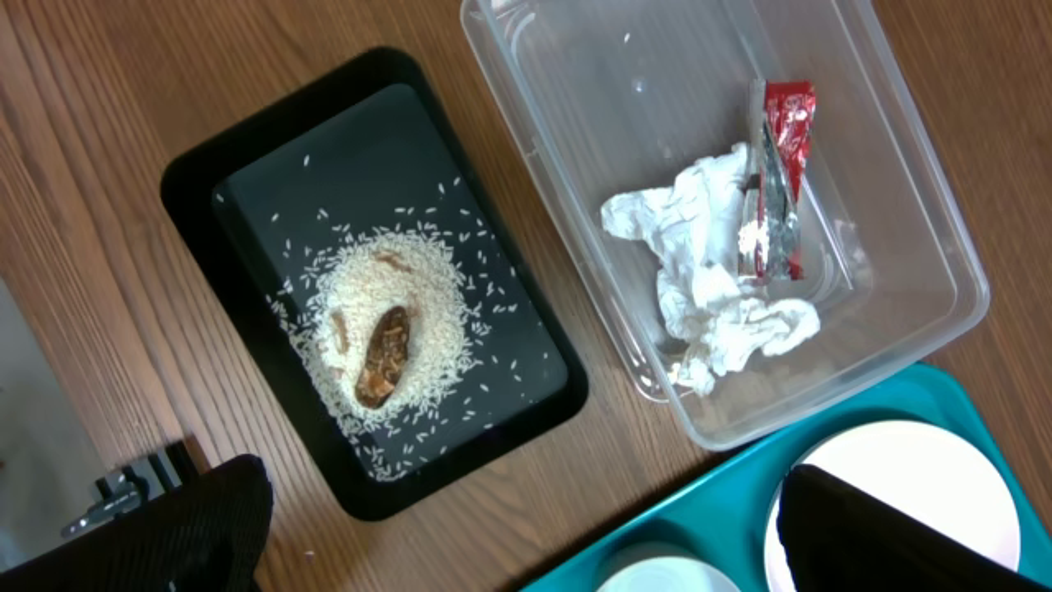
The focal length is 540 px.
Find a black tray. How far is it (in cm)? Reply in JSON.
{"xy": [296, 181], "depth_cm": 37.4}
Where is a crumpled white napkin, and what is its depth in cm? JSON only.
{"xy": [707, 262], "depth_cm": 34.0}
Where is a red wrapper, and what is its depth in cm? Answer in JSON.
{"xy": [786, 148], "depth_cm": 33.7}
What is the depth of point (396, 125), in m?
0.374
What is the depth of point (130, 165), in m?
0.373
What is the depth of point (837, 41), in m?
0.308
